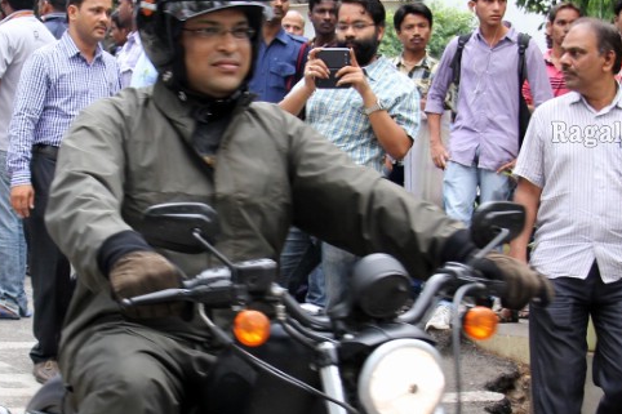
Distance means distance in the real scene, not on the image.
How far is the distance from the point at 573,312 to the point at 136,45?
3965 millimetres

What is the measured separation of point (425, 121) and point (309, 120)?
13.5 feet

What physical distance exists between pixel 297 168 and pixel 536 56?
557 cm

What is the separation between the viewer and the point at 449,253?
3635mm

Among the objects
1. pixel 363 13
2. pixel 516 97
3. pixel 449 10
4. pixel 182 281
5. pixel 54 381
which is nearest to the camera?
pixel 182 281

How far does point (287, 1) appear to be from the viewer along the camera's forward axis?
28.5 ft

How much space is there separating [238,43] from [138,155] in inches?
14.3

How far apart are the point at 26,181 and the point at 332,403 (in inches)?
200

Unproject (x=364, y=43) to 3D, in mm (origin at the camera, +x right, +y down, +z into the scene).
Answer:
(255, -796, 7589)

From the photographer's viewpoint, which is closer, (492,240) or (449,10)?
(492,240)

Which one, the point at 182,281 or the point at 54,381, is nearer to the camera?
the point at 182,281

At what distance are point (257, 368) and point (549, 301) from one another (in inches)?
28.8

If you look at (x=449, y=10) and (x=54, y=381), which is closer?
(x=54, y=381)

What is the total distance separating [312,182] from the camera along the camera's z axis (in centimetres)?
384

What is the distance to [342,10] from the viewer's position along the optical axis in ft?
25.0

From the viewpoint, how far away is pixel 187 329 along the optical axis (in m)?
3.58

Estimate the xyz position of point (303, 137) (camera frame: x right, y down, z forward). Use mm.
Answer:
(-19, -176, 3924)

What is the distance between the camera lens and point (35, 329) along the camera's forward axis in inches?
312

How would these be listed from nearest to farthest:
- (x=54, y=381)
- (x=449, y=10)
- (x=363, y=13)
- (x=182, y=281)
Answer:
(x=182, y=281), (x=54, y=381), (x=363, y=13), (x=449, y=10)

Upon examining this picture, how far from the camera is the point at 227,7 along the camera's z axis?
12.1 feet

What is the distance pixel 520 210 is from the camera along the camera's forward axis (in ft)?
11.4

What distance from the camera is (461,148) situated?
9.32 metres

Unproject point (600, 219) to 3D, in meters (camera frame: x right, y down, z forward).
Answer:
(1.12, 0.05, 6.16)
